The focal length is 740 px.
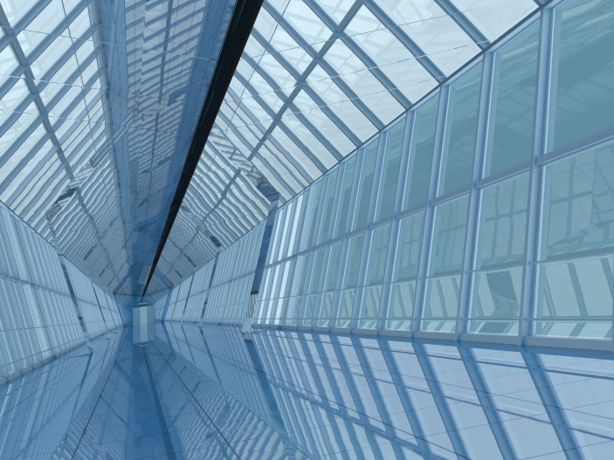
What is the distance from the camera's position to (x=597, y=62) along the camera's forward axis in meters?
43.5

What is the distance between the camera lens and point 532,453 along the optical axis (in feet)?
13.2

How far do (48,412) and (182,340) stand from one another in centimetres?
1697

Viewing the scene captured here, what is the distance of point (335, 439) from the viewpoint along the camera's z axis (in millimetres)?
5122

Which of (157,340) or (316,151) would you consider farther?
(157,340)

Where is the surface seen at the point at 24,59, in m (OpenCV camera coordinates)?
(-3.47, -2.07, 9.10)

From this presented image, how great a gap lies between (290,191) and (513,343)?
661 inches

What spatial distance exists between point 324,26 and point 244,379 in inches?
177

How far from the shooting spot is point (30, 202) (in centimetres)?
2203

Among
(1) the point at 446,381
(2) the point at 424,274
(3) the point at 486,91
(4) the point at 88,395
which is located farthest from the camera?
(2) the point at 424,274

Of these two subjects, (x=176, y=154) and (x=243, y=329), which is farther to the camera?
(x=243, y=329)

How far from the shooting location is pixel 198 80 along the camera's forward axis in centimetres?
930

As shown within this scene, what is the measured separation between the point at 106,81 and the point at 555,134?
113ft

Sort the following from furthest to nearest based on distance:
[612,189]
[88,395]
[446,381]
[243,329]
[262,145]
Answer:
[612,189], [243,329], [262,145], [88,395], [446,381]

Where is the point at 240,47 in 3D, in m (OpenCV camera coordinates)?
(-0.79, -2.10, 8.49)

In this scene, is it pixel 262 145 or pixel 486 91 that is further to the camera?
pixel 262 145

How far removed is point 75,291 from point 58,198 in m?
25.4

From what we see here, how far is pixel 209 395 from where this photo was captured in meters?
8.60

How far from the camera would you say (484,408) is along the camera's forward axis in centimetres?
550

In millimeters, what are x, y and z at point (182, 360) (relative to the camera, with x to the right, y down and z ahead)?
(-2367, 2359, 15551)

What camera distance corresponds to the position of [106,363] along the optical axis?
17.8m

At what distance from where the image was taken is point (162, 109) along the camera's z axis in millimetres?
10856

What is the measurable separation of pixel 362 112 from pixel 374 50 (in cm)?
467
